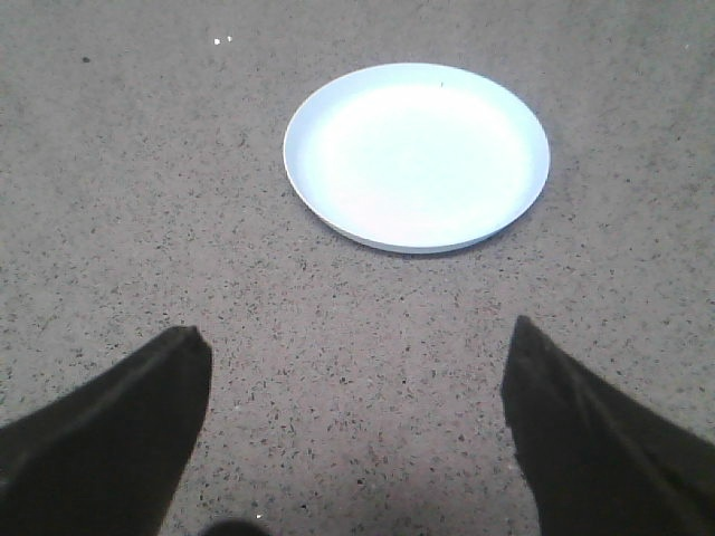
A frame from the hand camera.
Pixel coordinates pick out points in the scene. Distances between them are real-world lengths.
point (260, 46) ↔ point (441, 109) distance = 0.177 meters
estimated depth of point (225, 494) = 0.264 meters
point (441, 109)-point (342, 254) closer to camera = Point (342, 254)
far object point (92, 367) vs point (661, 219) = Point (661, 219)
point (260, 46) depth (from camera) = 0.489 meters
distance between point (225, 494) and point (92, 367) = 0.105 meters
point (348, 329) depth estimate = 0.316 meters
